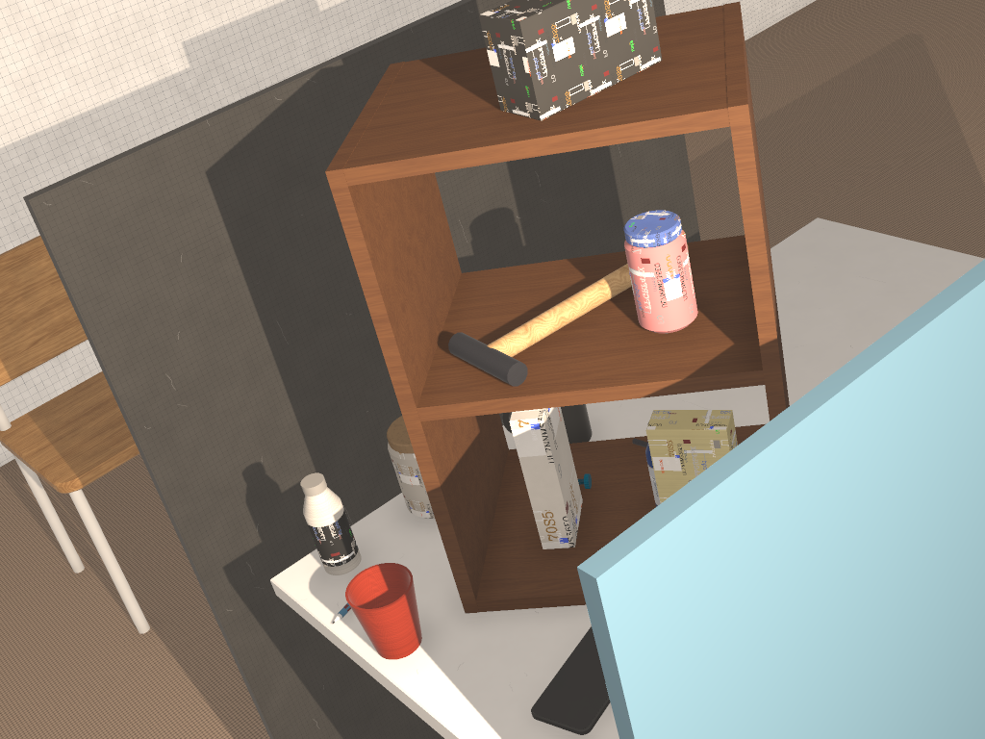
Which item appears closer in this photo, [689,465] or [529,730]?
[529,730]

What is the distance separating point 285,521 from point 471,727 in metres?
0.735

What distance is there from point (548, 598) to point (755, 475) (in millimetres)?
555

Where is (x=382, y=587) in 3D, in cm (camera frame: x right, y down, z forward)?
(-12.8, 25.4, 146.0)

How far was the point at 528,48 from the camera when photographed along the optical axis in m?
1.139

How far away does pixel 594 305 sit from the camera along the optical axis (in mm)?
1407

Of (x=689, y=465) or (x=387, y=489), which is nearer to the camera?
(x=689, y=465)

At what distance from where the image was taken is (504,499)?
161.8cm

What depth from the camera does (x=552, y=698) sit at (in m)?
1.324

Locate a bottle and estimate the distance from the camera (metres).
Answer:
(329, 526), 1.553 metres

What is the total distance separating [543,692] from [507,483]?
0.370 m

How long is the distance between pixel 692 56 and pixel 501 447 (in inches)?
24.87

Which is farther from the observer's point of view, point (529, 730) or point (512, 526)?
point (512, 526)

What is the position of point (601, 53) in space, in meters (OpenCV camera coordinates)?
(0.104, -0.300, 1.191)

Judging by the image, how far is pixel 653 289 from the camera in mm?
1306

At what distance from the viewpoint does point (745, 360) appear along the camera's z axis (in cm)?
126.2

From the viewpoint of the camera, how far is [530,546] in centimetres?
152.9

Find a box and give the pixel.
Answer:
(566,50)

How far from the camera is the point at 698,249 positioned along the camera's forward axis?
4.863 ft
